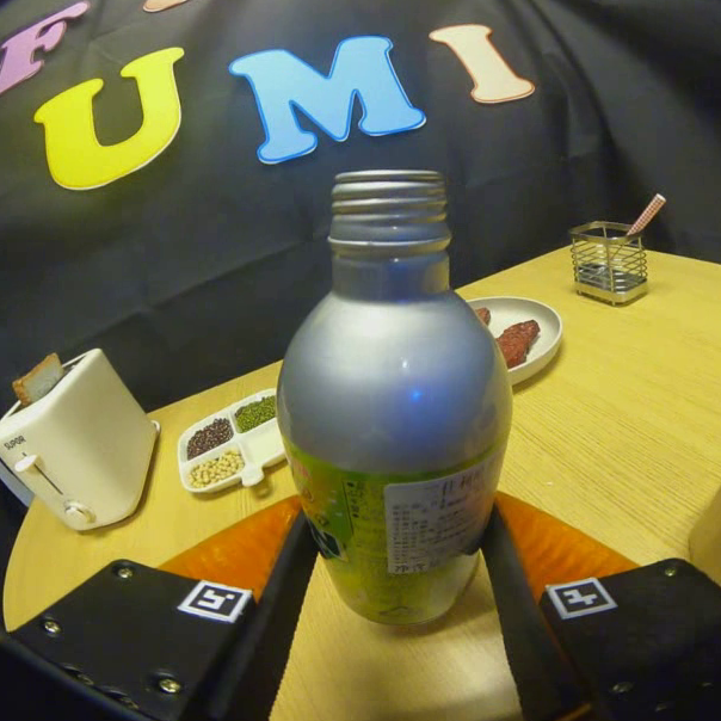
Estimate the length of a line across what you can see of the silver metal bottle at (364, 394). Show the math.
True size ≈ 5.8 cm
Opposite edges: (277, 389), (512, 405)
Size in pixels = √((512 - 277)² + (405 - 389)²) = 236 px
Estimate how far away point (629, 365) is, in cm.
29.8
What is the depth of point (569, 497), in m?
0.203
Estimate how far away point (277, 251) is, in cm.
58.5
